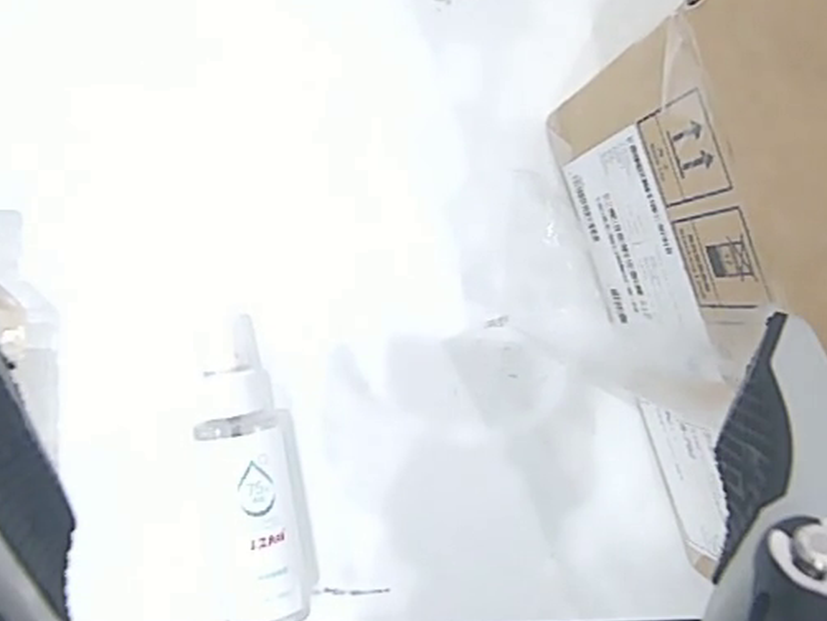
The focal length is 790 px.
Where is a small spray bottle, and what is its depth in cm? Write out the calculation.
Position in the image: (250, 478)
Edges: (201, 483), (293, 466)
Span in pixels = sqrt((293 - 201)^2 + (483 - 466)^2) = 94 px
Actual span: about 4.0 cm
Depth = focal length * actual span / span in pixels = 790 * 4.0 / 94 = 33.6 cm
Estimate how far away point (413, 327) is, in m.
0.39
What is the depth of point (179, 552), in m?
0.38
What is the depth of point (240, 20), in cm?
38.2
